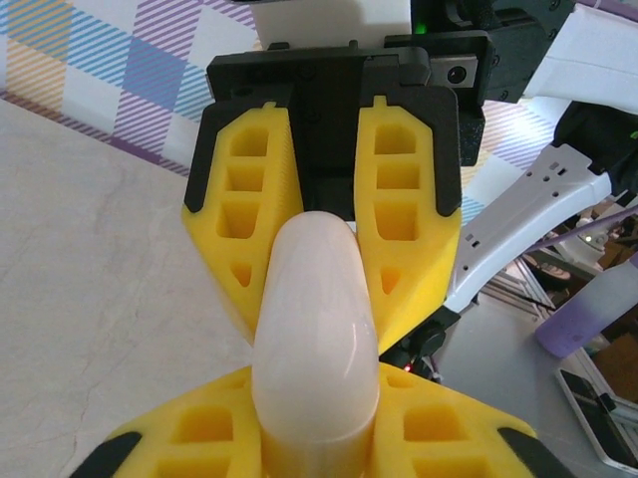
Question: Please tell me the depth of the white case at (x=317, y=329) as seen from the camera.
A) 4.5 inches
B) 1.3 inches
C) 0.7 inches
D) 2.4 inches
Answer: D) 2.4 inches

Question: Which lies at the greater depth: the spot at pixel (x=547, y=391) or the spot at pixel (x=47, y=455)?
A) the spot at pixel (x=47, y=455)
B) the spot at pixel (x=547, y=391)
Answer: B) the spot at pixel (x=547, y=391)

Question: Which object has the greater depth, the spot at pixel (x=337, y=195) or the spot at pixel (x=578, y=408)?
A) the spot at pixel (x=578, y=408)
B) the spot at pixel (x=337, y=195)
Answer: A) the spot at pixel (x=578, y=408)

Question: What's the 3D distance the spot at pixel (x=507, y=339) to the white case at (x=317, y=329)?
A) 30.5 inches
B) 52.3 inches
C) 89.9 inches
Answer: A) 30.5 inches

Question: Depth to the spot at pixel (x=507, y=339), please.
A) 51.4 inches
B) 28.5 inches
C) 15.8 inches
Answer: B) 28.5 inches

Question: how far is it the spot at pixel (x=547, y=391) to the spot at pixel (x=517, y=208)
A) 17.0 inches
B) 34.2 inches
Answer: A) 17.0 inches

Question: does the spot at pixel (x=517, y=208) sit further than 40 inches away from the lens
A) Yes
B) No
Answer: B) No

